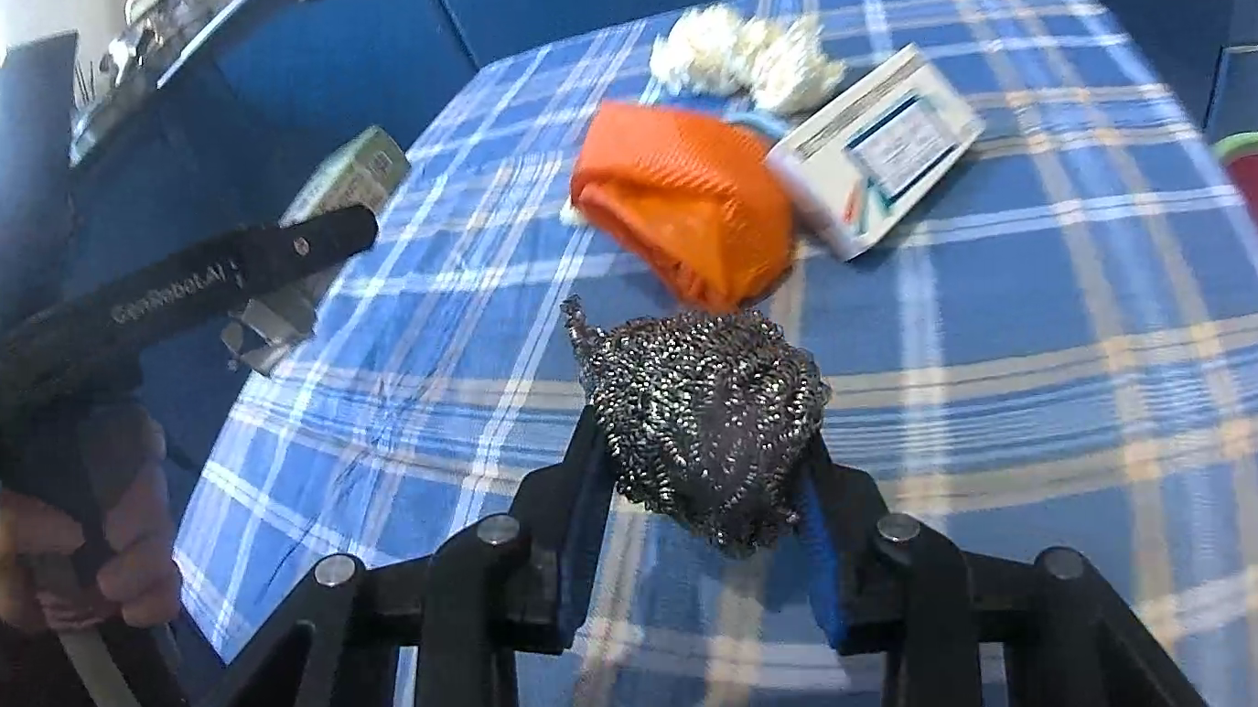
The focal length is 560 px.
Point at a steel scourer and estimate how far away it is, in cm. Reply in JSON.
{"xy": [704, 405], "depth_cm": 9.7}
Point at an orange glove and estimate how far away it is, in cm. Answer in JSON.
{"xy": [685, 202], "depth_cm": 19.2}
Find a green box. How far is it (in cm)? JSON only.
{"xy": [354, 172], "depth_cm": 17.9}
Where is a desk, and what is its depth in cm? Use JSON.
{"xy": [1024, 316], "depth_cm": 16.6}
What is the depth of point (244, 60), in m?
0.559
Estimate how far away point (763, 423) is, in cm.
9.6
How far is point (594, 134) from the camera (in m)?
0.208
